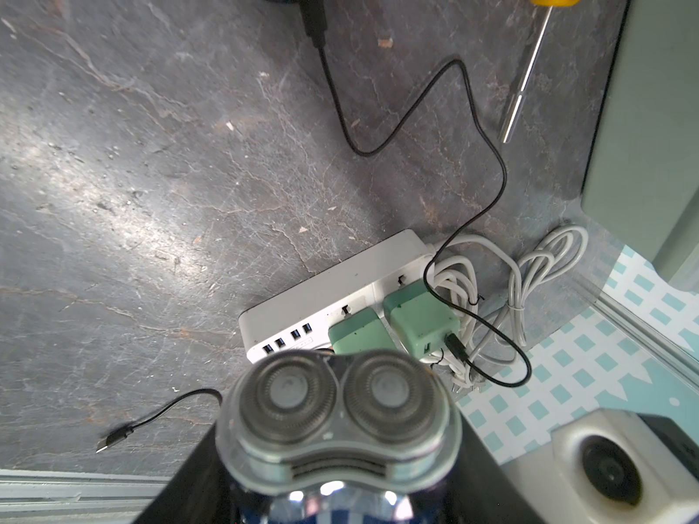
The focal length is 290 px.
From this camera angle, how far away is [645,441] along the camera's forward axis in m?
0.12

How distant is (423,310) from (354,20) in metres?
0.17

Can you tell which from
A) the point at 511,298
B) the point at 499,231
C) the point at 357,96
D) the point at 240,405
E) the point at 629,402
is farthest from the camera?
the point at 629,402

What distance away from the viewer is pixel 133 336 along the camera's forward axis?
18.9cm

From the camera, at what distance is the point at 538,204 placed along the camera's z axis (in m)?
0.32

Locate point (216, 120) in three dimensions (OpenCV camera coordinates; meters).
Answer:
(-0.064, -0.064, 0.137)

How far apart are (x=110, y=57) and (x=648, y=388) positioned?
946 millimetres

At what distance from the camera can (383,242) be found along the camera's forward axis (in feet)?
0.79

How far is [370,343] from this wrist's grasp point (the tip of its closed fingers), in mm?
120

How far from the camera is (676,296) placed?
0.57 meters

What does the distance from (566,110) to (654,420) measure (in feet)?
0.72

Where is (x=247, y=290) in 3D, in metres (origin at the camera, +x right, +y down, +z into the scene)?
(-0.074, 0.019, 0.209)

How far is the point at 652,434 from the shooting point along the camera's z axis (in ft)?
0.40

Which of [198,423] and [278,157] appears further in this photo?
[198,423]

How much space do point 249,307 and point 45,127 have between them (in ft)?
0.47

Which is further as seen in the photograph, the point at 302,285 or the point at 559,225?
the point at 559,225

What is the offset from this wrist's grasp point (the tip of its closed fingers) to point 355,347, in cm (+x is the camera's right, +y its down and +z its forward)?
(0.8, 1.0, 11.8)

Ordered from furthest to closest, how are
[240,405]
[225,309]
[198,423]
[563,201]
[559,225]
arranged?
[559,225], [563,201], [198,423], [225,309], [240,405]

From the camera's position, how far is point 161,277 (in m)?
0.17

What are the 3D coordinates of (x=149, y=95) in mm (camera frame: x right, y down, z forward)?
(-86, -67, 120)

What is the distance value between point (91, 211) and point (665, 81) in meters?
0.36

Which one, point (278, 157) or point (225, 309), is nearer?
point (278, 157)

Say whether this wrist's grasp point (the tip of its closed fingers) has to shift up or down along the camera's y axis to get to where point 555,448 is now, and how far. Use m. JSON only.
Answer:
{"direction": "down", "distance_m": 0.029}

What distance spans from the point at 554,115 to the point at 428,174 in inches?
4.78

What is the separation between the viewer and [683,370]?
2.047ft

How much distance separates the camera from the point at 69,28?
0.10m

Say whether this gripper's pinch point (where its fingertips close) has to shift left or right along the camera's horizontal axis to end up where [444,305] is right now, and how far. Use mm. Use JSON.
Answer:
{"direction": "right", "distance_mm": 74}
